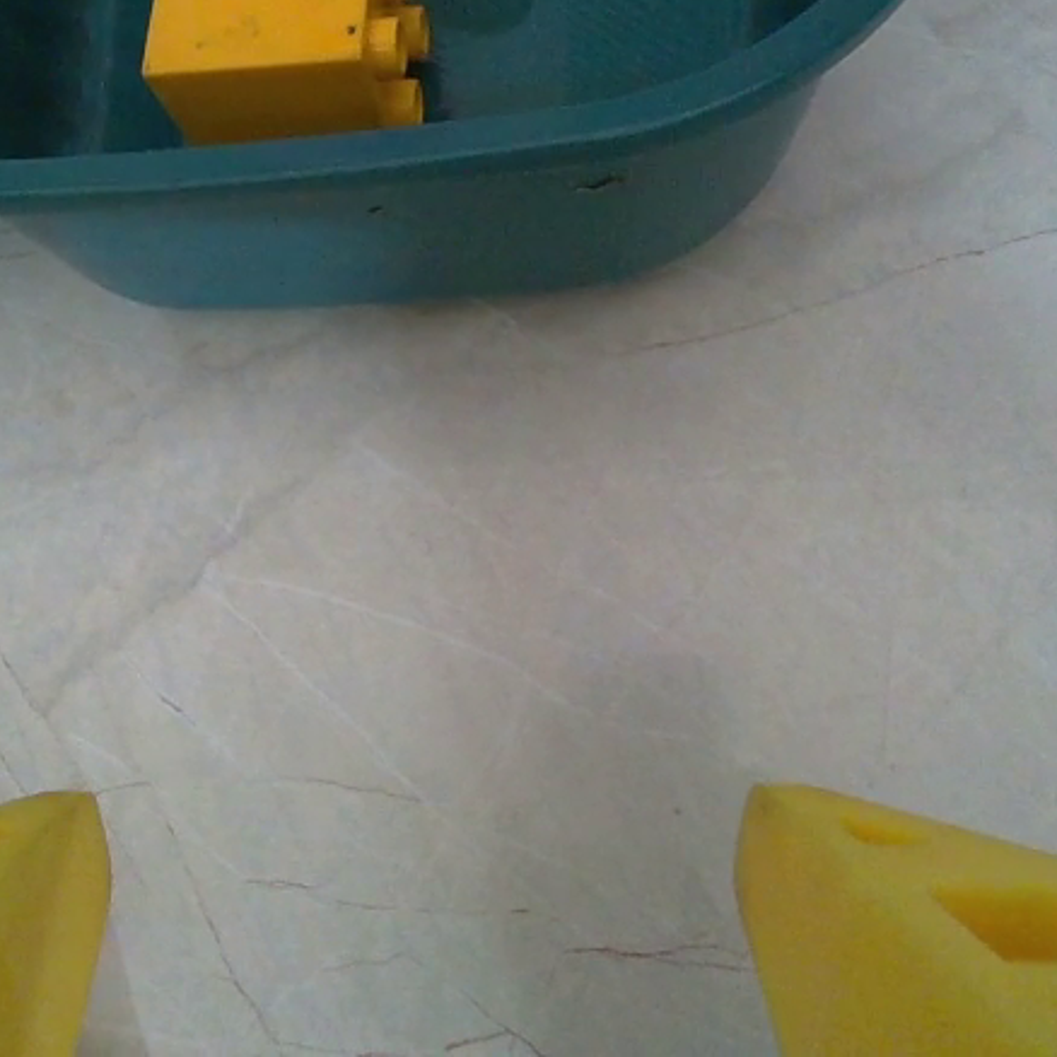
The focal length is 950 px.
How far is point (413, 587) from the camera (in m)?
0.163
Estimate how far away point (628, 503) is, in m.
0.159
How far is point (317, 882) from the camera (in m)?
0.155
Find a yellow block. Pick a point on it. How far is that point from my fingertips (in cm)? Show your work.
Where the fingertips would meet: pixel (418, 838), depth ≈ 9.3 cm
Yellow block: pixel (276, 20), depth ≈ 15.5 cm
Ahead = object depth - fingertip depth = 15.5 - 9.3 = 6.2 cm
Right of the fingertips ≈ -2.2 cm
Down from the fingertips ≈ -11.1 cm
Distance = √(ahead² + right² + down²) = √(6.2² + (-2.2)² + (-11.1)²) = 12.9 cm
